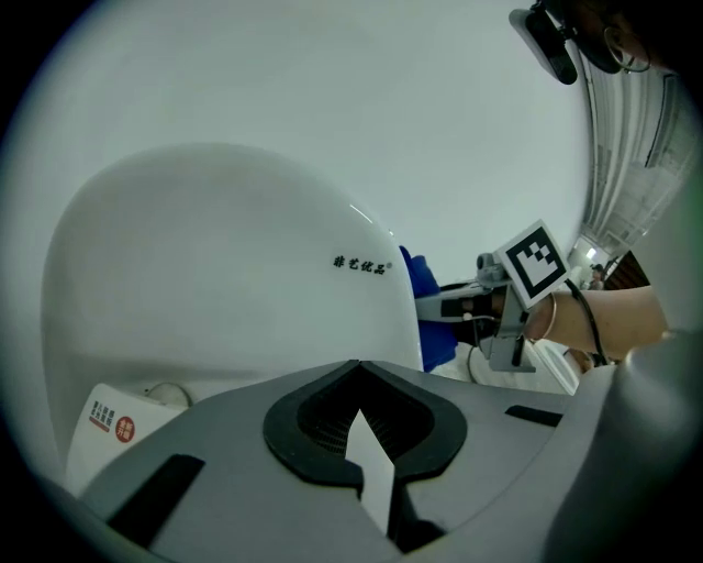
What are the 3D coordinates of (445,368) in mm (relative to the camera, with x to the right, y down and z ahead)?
(513, 496, 794)

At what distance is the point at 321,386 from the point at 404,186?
506 millimetres

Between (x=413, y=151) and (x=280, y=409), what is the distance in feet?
1.79

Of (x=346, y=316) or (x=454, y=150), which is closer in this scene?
(x=346, y=316)

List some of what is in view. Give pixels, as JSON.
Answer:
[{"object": "white shell", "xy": [220, 274]}]

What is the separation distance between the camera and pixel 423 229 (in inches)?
21.24

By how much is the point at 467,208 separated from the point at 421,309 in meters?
0.59

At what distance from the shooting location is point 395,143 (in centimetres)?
34.4

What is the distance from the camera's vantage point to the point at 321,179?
0.12 meters

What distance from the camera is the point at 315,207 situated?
12.2cm

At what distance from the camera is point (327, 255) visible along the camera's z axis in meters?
0.13

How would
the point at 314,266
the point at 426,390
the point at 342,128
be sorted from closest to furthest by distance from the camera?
the point at 426,390, the point at 314,266, the point at 342,128

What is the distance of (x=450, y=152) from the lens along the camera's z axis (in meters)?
0.39

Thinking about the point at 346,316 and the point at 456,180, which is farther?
the point at 456,180

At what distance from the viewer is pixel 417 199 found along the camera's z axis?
0.47m

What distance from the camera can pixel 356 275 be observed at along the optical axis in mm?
144

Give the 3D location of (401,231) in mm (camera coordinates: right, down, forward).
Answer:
(156, -162, 519)

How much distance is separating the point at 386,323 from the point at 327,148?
38.5 cm
